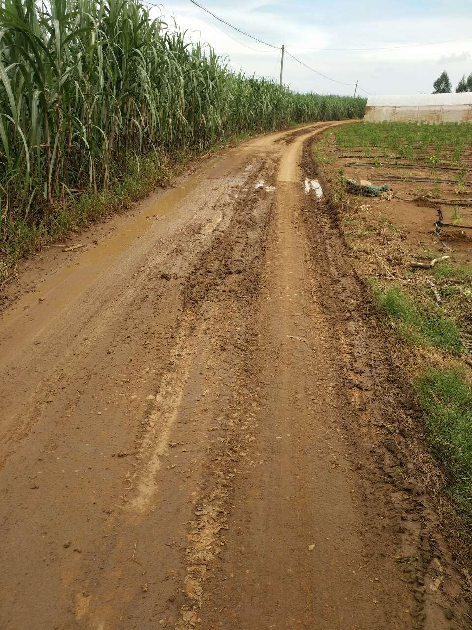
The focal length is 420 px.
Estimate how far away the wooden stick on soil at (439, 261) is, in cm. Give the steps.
Edge pixels: (429, 265), (449, 255)
Real size ≈ 23.7 cm
Size in the image = √((449 − 429)² + (265 − 255)²) = 22 px
Depth = focal length × real size ÷ size in the image = 420 × 23.7 ÷ 22 = 452.5 cm
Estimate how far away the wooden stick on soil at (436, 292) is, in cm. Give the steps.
Edge pixels: (431, 281), (440, 304)
Real size ≈ 22.4 cm
Size in the image = √((440 − 431)² + (304 − 281)²) = 25 px
Depth = focal length × real size ÷ size in the image = 420 × 22.4 ÷ 25 = 376.3 cm
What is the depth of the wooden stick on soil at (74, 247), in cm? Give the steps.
Edge pixels: (63, 250), (83, 245)
Real size ≈ 22.6 cm
Size in the image = √((83 − 63)² + (250 − 245)²) = 21 px
Depth = focal length × real size ÷ size in the image = 420 × 22.6 ÷ 21 = 452.0 cm
